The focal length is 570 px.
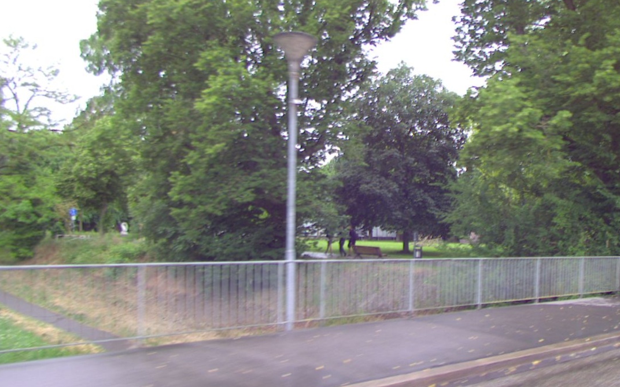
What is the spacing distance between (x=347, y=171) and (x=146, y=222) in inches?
520

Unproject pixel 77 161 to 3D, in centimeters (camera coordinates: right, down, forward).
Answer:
(-1529, -196, 3998)

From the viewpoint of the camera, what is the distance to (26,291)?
3734 centimetres

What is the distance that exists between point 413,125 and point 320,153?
10.9 meters

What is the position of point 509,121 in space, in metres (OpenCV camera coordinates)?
(4.49, -1.57, 12.67)

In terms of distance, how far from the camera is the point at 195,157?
23572 millimetres

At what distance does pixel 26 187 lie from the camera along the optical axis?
41878mm

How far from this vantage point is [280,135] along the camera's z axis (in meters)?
26.6

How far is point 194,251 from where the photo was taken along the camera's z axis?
106 ft

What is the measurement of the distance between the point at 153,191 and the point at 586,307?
2388 cm

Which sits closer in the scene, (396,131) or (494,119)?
(494,119)

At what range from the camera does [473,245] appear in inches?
727

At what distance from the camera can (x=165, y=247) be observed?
95.2ft

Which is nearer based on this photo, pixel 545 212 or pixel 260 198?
pixel 545 212

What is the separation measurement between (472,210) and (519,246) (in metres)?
2.08

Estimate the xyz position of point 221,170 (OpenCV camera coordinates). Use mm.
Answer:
(-3386, -853, 22974)

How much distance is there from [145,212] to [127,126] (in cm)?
654

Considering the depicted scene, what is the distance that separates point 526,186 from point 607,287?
6.01 meters

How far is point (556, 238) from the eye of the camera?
1791 centimetres

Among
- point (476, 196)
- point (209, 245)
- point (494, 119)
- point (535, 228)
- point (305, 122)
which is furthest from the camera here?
point (209, 245)

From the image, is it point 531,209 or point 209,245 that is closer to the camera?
point 531,209

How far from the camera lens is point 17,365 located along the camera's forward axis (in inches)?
832

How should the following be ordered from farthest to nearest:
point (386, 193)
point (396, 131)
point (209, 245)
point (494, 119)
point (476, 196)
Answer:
point (396, 131) → point (386, 193) → point (209, 245) → point (476, 196) → point (494, 119)
